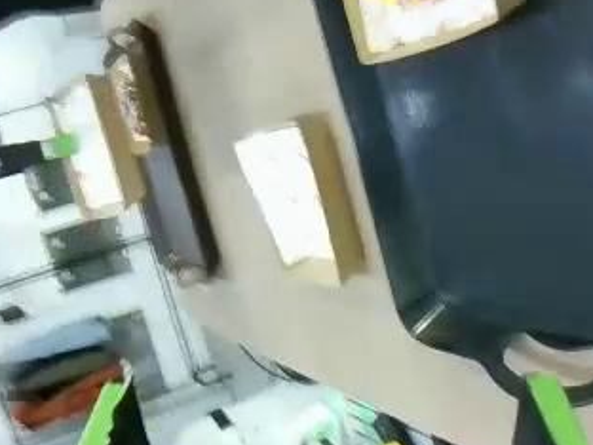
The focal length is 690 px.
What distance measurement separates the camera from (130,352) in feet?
13.92

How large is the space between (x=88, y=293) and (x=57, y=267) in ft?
0.83

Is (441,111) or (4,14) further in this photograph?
(4,14)

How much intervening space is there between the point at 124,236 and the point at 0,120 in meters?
1.08

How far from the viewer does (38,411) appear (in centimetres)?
385.0

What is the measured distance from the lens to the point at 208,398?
4.41 m

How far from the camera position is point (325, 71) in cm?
55.7

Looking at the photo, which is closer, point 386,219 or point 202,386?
point 386,219

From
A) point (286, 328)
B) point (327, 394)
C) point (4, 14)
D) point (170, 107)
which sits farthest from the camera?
point (4, 14)

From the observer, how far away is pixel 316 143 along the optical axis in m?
0.58

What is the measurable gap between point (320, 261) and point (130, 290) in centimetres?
382.3

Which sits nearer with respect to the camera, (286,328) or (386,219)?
(386,219)

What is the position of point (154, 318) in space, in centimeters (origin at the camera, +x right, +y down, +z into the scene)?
(-90.3, 61.3, 433.0)

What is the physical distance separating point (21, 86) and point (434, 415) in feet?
13.52

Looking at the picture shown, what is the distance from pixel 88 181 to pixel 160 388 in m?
3.80

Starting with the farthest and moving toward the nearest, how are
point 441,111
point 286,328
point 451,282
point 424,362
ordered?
point 286,328
point 424,362
point 451,282
point 441,111

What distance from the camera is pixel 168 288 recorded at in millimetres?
4369

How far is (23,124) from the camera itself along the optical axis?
4.10 m

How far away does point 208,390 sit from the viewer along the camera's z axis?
4.41 meters

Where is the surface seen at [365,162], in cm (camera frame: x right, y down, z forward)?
(5.0, -4.3, 49.4)

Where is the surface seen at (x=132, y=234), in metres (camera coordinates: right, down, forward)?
(-1.040, 0.080, 4.299)

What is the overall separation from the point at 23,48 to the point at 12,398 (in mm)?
2175

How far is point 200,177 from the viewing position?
93.6 cm
